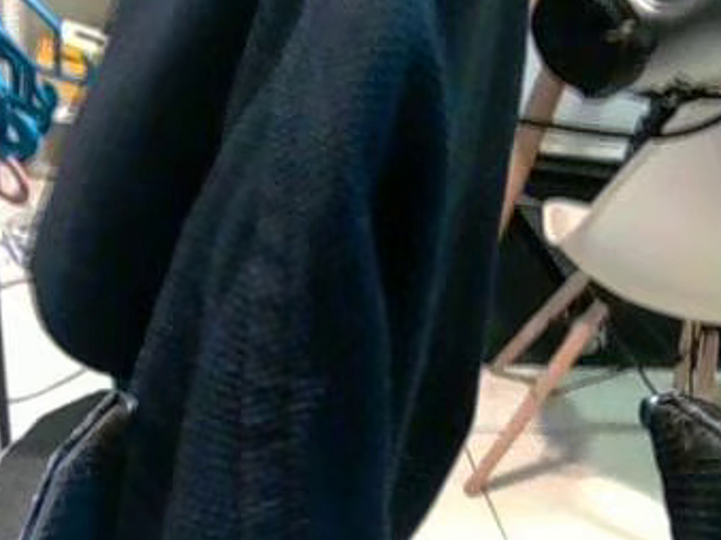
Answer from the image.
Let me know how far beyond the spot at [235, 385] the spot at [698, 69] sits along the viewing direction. 11.7 in
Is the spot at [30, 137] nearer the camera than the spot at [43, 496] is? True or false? false
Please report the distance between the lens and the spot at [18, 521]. 2.9 in
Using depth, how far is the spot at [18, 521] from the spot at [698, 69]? 14.5 in
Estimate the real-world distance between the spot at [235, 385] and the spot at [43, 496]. 0.8 in
